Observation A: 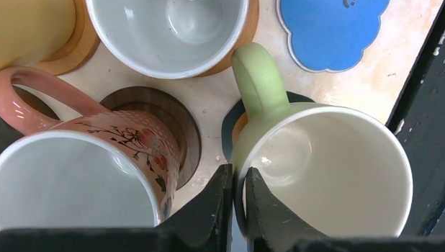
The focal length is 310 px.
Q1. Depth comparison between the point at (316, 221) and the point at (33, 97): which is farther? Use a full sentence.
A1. Between the point at (33, 97) and the point at (316, 221), the one that lies farther from the camera is the point at (33, 97).

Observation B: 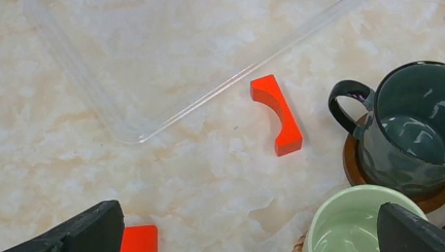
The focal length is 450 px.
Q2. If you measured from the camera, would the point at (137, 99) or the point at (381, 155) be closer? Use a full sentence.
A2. Of the point at (137, 99) and the point at (381, 155), the shallower in depth is the point at (381, 155).

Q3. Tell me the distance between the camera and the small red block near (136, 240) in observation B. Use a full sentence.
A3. The picture puts the small red block near (136, 240) in observation B at a depth of 0.388 meters.

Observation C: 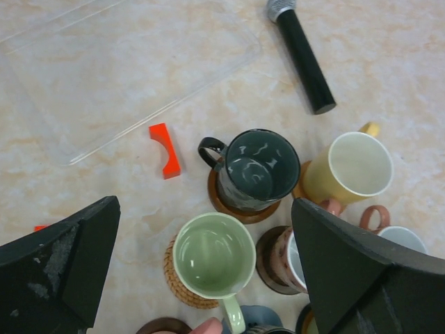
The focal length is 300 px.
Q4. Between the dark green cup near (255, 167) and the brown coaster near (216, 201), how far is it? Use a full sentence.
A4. From the brown coaster near (216, 201) to the dark green cup near (255, 167) it is 0.075 meters.

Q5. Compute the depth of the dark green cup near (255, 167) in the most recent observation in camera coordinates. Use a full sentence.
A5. The dark green cup near (255, 167) in the most recent observation sits 0.437 meters from the camera.

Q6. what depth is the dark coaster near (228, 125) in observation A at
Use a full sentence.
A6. The dark coaster near (228, 125) in observation A is at a depth of 0.238 meters.

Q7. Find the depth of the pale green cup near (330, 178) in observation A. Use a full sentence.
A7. The range from the camera to the pale green cup near (330, 178) in observation A is 0.178 meters.

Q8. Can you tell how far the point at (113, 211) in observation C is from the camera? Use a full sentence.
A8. As far as I can tell, the point at (113, 211) in observation C is 0.139 meters from the camera.

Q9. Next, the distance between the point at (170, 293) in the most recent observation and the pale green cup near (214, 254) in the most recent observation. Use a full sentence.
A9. The pale green cup near (214, 254) in the most recent observation lies at a distance from the point at (170, 293) in the most recent observation of about 0.074 meters.

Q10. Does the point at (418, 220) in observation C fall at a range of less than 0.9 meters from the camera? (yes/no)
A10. yes

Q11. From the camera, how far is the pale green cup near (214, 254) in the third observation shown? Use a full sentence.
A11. The distance from the camera to the pale green cup near (214, 254) in the third observation shown is 0.393 meters.

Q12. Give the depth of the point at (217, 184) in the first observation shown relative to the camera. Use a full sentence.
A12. The point at (217, 184) in the first observation shown is at a depth of 0.116 meters.

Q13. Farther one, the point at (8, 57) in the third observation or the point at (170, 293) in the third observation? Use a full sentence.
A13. From the camera's viewpoint, the farther of the point at (8, 57) in the third observation and the point at (170, 293) in the third observation is the point at (8, 57) in the third observation.

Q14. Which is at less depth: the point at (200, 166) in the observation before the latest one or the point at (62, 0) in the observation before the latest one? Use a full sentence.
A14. Of the point at (200, 166) in the observation before the latest one and the point at (62, 0) in the observation before the latest one, the shallower in depth is the point at (200, 166) in the observation before the latest one.

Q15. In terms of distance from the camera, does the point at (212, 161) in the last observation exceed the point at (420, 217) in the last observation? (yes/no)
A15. no

